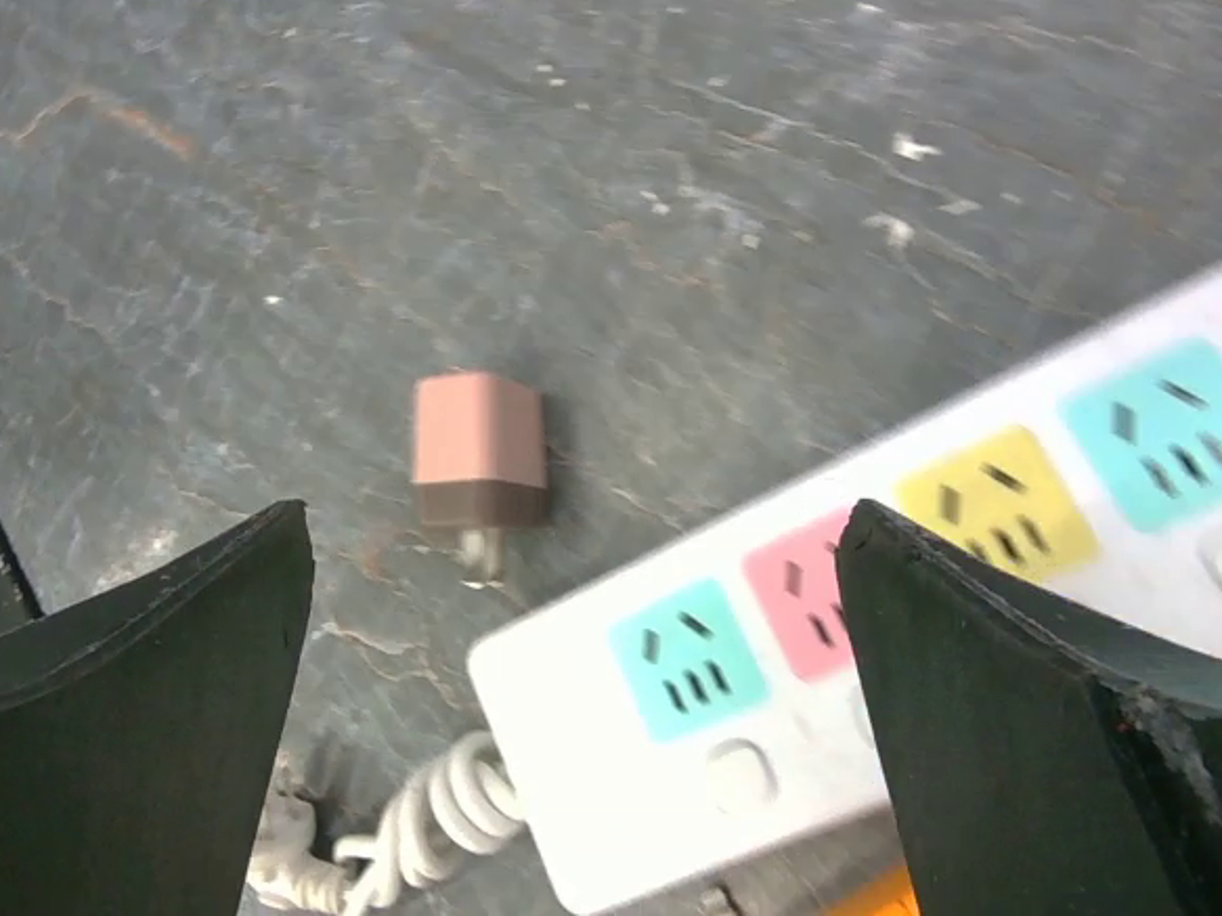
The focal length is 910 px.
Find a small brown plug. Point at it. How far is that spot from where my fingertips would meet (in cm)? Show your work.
Where the fingertips would meet: at (574, 518), depth ≈ 15.0 cm
Small brown plug: at (481, 432), depth ≈ 25.4 cm
Forward = object depth - fingertip depth = 25.4 - 15.0 = 10.4 cm
Right of the fingertips ≈ -2.7 cm
Down from the fingertips ≈ -1.2 cm
Distance = √(forward² + right² + down²) = √(10.4² + (-2.7)² + (-1.2)²) = 10.8 cm
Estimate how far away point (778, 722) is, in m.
0.22
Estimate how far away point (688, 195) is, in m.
0.28
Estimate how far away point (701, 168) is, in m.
0.28
